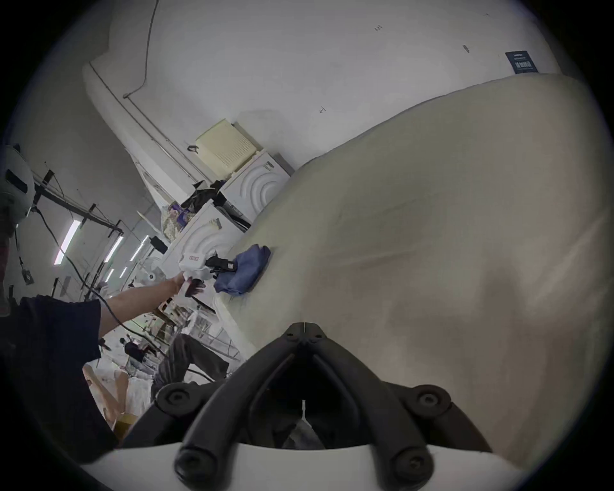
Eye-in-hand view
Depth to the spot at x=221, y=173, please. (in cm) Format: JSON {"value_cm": 140.2}
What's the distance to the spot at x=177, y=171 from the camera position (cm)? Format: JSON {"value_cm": 163.4}
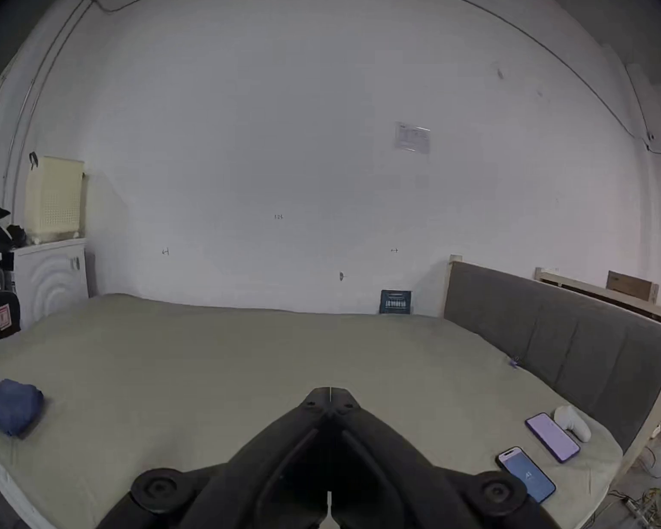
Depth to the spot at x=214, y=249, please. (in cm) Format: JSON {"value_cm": 117.0}
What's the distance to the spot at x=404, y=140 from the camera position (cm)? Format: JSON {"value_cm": 118.8}
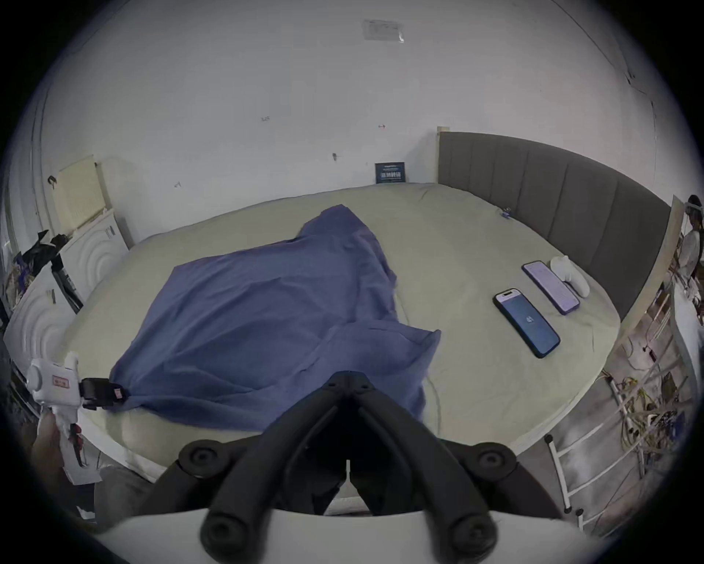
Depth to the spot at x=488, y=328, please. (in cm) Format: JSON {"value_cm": 28.9}
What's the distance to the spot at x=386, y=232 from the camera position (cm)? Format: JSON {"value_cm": 56.1}
